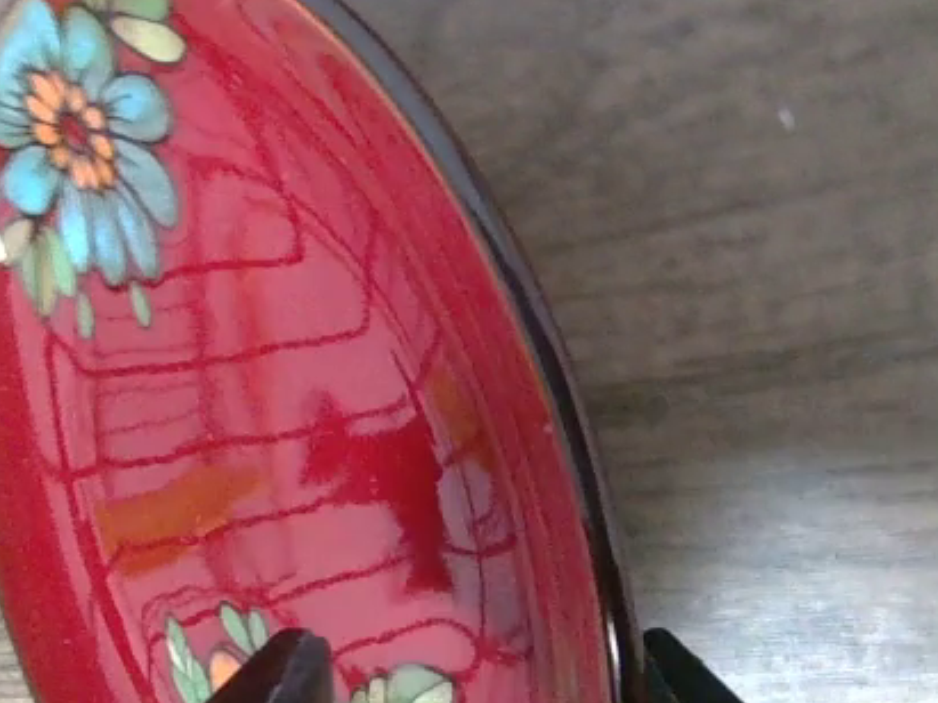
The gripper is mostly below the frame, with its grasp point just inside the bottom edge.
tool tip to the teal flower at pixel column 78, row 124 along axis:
0.077 m.
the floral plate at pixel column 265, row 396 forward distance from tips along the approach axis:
0.054 m.
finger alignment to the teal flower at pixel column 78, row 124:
Left: 0.065 m, up: 0.045 m.
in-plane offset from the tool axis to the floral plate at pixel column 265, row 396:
Left: 0.033 m, up: 0.007 m.
